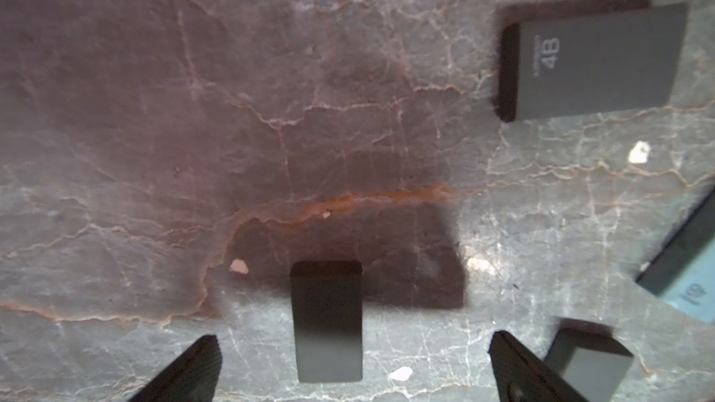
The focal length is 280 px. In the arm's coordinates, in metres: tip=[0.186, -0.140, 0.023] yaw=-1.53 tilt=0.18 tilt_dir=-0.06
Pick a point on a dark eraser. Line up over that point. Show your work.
Dark eraser: pixel (591, 64)
Where the gripper would land: (354, 334)
Error right in the picture ~ 0.064 m
Error up in the picture ~ 0.084 m
Picture right, in the arm's axes = (cos(yaw), sin(yaw)) = (cos(-1.53), sin(-1.53)) = (0.041, -0.999)
Picture up, in the arm's axes = (-sin(yaw), cos(yaw)) = (0.999, 0.041)
Move = error right * picture right + error up * picture up = 0.064 * (0.041, -0.999) + 0.084 * (0.999, 0.041) = (0.087, -0.060) m
Target = tip + move = (0.186, -0.140) + (0.087, -0.060) = (0.273, -0.200) m
Length of the move = sqrt(0.087**2 + (-0.060)**2) = 0.106 m
Lined up already (within 0.02 m)? 0.106 >= 0.02, so no
